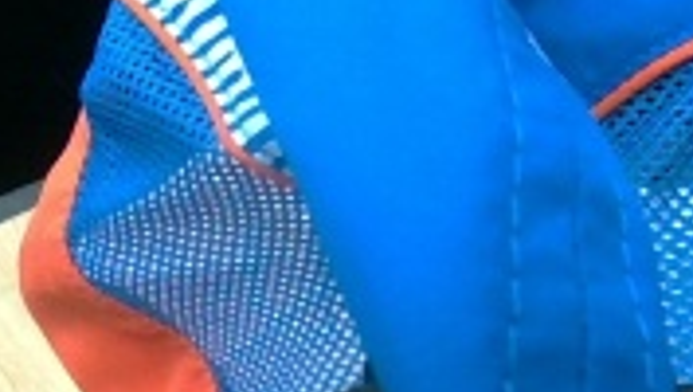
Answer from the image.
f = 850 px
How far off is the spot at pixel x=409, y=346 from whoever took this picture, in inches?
The camera is 2.7 inches from the spot at pixel x=409, y=346.

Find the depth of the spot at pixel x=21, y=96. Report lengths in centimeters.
It's about 152.3 centimeters away.

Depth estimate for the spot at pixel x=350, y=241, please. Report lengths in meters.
Looks like 0.073 meters.

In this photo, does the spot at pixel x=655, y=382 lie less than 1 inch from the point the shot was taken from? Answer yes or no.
No

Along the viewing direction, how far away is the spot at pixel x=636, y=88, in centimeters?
It's 11.8 centimeters away.

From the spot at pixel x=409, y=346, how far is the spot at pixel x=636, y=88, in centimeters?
It comes to 6.8 centimeters.

